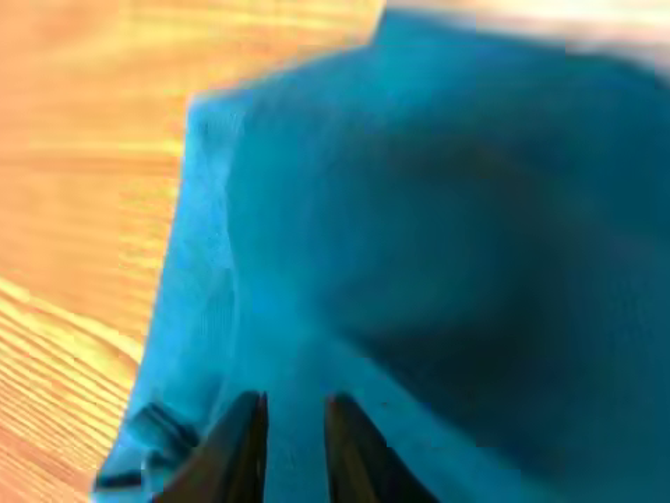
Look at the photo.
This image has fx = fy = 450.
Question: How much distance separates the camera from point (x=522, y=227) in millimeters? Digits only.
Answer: 125

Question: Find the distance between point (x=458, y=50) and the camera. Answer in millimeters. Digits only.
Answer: 125

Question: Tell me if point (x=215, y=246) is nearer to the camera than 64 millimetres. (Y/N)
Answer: N.

